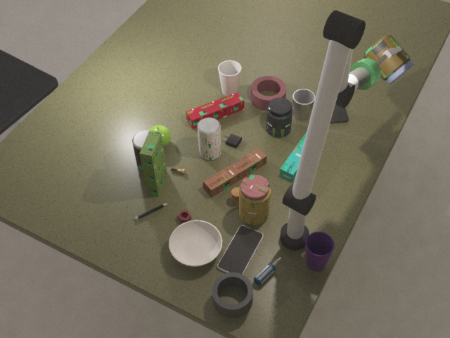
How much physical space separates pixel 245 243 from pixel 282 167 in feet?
0.87

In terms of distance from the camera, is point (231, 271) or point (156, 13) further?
point (156, 13)

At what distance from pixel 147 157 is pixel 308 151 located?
1.499 ft

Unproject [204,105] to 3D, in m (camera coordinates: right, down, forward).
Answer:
(-0.063, -0.200, 1.906)

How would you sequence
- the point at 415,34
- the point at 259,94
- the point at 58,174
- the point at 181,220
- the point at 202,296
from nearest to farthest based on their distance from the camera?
the point at 202,296 → the point at 181,220 → the point at 58,174 → the point at 259,94 → the point at 415,34

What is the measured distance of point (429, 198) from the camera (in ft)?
8.98

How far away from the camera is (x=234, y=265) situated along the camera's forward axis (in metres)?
1.58

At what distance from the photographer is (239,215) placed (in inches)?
66.14

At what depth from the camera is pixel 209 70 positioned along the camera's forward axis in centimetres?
206.8

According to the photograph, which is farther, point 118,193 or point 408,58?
point 118,193

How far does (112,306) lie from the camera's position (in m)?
2.42

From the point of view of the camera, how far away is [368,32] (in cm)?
218.2

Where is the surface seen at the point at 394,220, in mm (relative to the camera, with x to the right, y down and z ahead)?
(748, 225, 2665)

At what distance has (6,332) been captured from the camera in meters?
2.37

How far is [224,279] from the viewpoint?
1513 millimetres

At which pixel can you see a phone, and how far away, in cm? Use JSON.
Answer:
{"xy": [240, 251], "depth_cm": 160.5}

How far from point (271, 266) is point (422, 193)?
4.714ft

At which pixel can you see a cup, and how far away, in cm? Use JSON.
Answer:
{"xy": [318, 247], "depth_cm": 157.5}

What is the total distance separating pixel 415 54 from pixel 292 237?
2.988 ft
